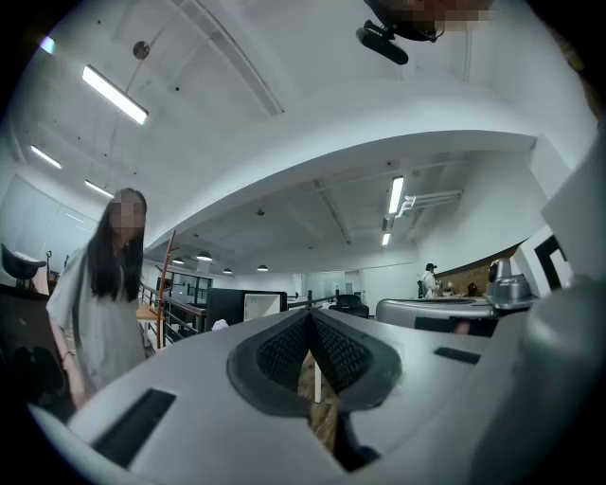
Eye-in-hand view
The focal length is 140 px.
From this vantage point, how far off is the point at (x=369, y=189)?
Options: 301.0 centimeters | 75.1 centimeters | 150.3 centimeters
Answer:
301.0 centimeters
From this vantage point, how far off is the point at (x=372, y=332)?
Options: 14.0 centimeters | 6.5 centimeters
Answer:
6.5 centimeters
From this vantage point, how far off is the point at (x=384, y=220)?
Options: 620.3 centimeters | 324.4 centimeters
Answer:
324.4 centimeters
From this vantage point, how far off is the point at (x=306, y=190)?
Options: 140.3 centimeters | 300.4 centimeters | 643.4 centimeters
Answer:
300.4 centimeters
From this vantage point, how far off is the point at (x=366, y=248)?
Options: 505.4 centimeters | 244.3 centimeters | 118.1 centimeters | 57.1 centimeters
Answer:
505.4 centimeters
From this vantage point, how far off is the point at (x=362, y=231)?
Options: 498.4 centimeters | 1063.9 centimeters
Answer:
498.4 centimeters
